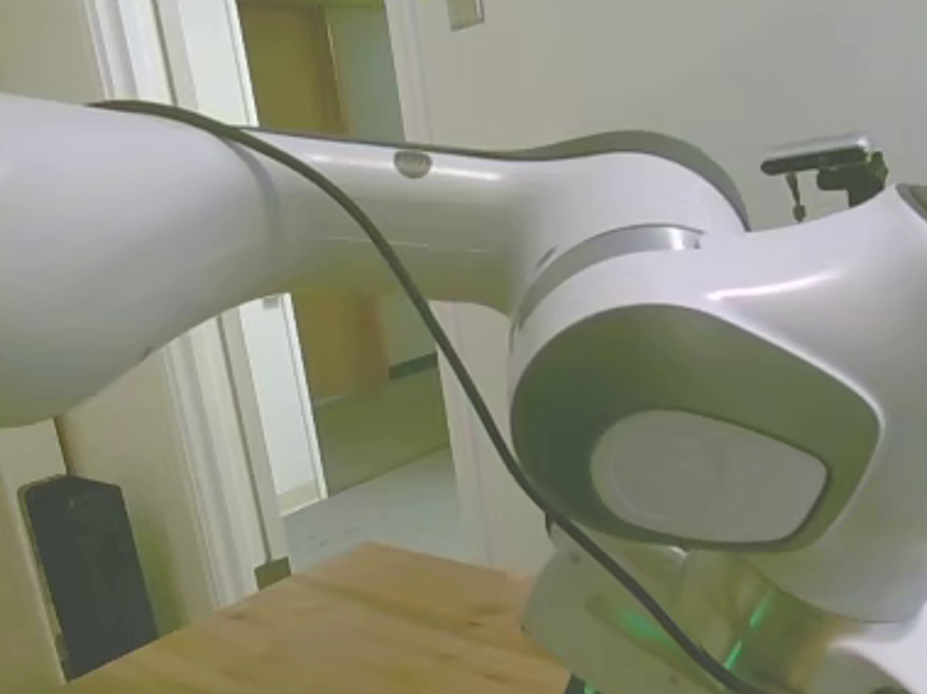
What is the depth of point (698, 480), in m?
0.288
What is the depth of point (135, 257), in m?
0.298
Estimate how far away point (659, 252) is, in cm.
29.8
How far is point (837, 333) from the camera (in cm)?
28.2
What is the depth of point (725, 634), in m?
0.363
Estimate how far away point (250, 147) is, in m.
0.344
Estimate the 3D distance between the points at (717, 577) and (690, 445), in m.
0.098
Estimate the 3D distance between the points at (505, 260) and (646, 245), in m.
0.093
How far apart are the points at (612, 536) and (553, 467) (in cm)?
12.1
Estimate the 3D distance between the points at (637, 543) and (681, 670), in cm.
5.9
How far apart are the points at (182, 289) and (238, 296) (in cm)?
3.7
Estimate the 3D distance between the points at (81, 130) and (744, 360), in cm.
21.3
